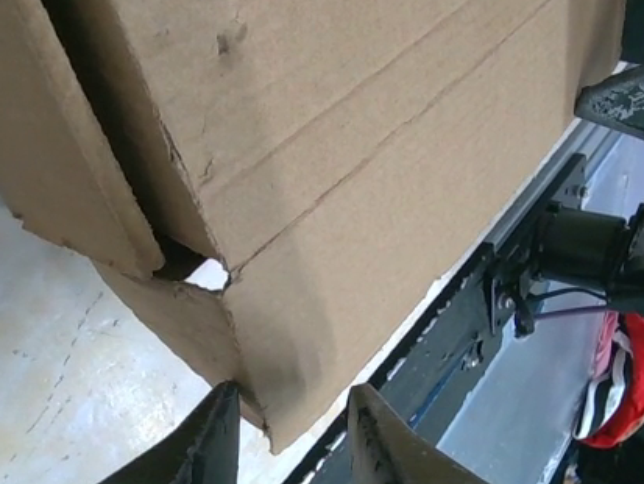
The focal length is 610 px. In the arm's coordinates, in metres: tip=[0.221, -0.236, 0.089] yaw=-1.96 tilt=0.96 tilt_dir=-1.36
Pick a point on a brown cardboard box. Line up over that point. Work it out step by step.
Brown cardboard box: pixel (323, 116)
Going straight down, the gripper lands at: (295, 397)
Offset right in the picture ≈ 0.008 m
Offset up in the picture ≈ 0.065 m
Picture right, in the arm's axes = (cos(yaw), sin(yaw)) = (cos(-1.96), sin(-1.96)) = (-0.379, -0.925)
Picture up, in the arm's axes = (-sin(yaw), cos(yaw)) = (0.925, -0.379)
Move = offset right · picture right + offset up · picture up = 0.008 · (-0.379, -0.925) + 0.065 · (0.925, -0.379) = (0.057, -0.032) m
Goal = tip + move = (0.221, -0.236) + (0.057, -0.032) = (0.278, -0.268) m
Distance to move = √(0.057² + (-0.032)²) = 0.065 m
Lined up before the move (within 0.02 m)? 0.065 ≥ 0.02, so no
